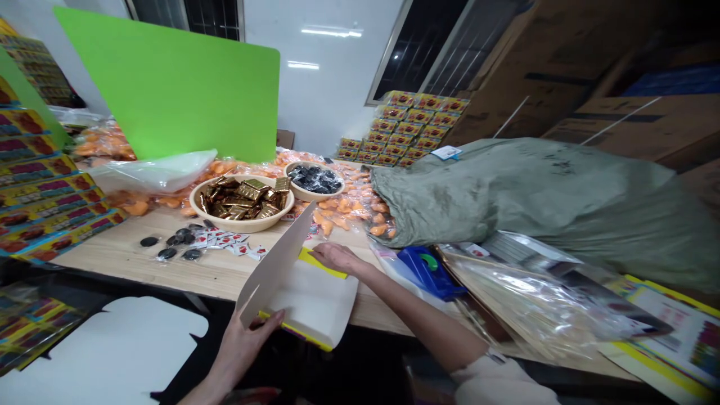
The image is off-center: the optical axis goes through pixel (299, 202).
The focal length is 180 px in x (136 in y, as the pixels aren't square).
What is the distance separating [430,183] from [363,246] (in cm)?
46.4

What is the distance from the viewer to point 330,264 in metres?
0.362

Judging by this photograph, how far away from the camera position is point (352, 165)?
1133mm

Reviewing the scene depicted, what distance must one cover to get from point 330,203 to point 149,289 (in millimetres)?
750

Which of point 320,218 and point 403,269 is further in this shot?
point 320,218

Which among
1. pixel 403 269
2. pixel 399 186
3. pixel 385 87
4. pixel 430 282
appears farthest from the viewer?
pixel 385 87

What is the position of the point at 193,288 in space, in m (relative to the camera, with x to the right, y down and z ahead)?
(-0.221, 0.238, 0.366)

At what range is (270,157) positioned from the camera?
879mm

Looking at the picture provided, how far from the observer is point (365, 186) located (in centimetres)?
86.9

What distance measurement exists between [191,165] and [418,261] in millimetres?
800

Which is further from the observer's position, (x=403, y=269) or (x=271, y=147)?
(x=271, y=147)

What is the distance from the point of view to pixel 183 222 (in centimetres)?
53.3

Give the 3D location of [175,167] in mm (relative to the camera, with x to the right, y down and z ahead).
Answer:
(-440, -162, 622)

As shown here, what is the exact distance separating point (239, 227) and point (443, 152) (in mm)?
1005

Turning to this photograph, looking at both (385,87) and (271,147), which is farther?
(385,87)

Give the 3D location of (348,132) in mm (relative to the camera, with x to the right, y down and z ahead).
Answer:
(525, -992, 1895)

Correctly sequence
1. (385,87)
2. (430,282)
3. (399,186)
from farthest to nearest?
(385,87) > (399,186) > (430,282)

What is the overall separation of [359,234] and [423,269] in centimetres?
19.8

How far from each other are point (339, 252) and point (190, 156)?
0.687m

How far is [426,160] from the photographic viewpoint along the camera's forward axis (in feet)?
2.876

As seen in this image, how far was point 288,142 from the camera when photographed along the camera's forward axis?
201.7 centimetres

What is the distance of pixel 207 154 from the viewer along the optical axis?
67.2 centimetres

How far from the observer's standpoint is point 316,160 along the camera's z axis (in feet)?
3.017
